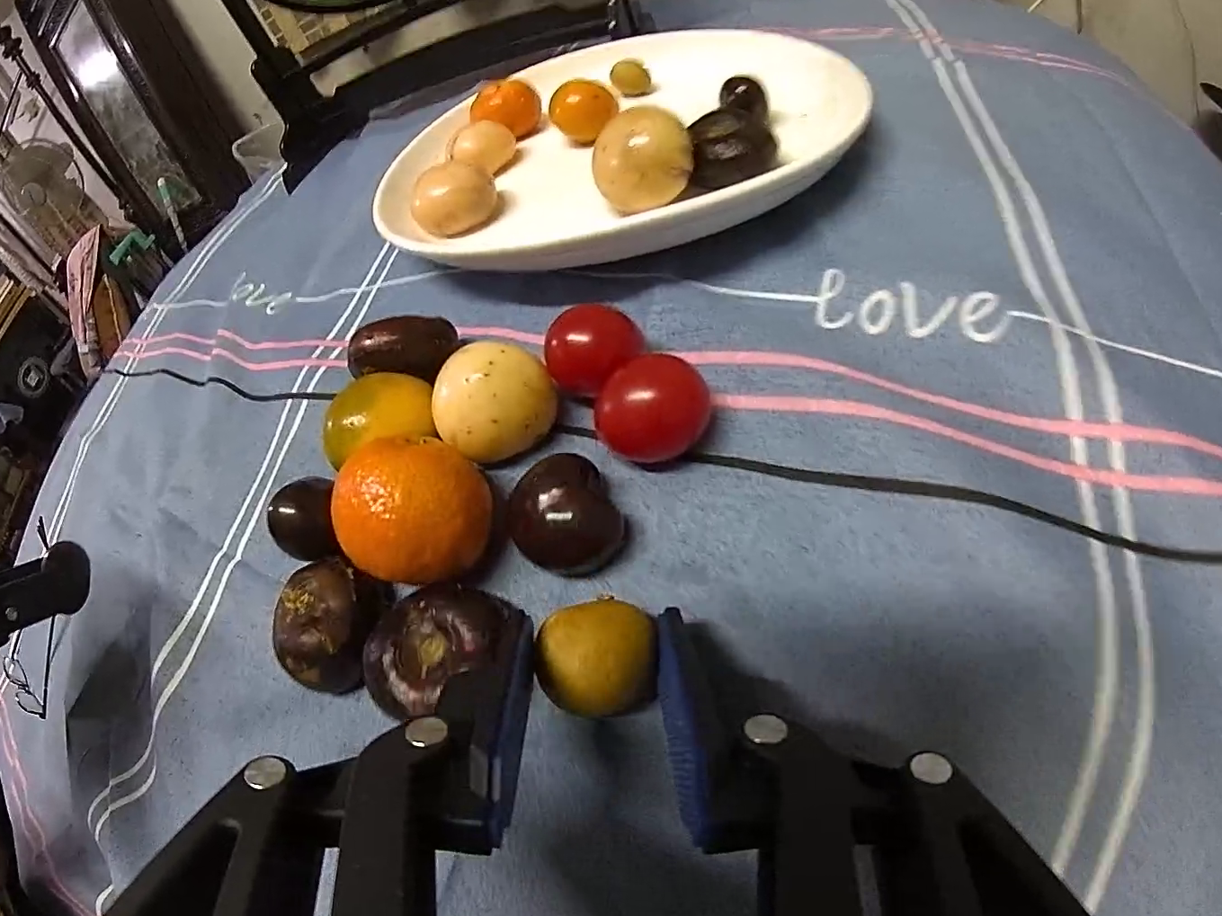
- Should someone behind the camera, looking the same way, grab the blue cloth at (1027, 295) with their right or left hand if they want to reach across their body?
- Left.
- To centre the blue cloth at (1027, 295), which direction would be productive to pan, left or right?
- Right.
